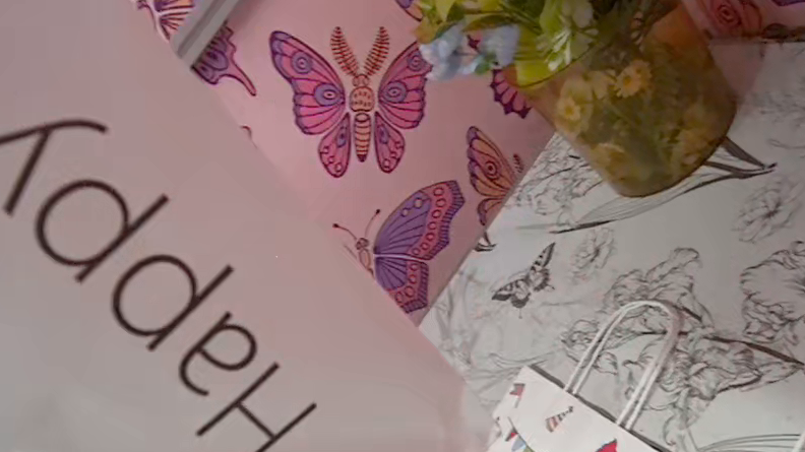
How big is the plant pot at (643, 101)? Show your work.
Physical span ≈ 14.8 cm
Edge pixels: (601, 43), (681, 179)
Apparent span = sqrt((681 - 601)^2 + (179 - 43)^2) = 158 px
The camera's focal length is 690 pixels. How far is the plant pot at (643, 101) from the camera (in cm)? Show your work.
Distance = focal length * physical span / apparent span = 690 * 14.8 / 158 = 64.6 cm
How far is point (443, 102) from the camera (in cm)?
89.0
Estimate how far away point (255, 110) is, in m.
0.793
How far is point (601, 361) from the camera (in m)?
0.601
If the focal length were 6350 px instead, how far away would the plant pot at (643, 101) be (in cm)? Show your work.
Distance = focal length * physical span / apparent span = 6350 * 14.8 / 158 = 594.8 cm
